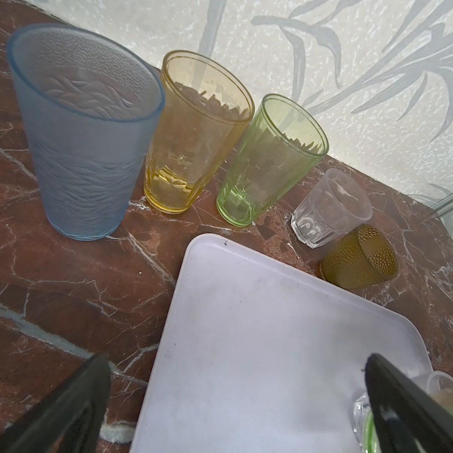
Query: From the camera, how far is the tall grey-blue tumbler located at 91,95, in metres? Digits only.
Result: 0.200
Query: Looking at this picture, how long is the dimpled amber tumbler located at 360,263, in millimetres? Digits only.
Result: 92
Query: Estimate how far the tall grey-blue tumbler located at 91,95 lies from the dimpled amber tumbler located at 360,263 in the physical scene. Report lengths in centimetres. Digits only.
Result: 32.2
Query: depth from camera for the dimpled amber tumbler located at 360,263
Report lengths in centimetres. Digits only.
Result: 31.4
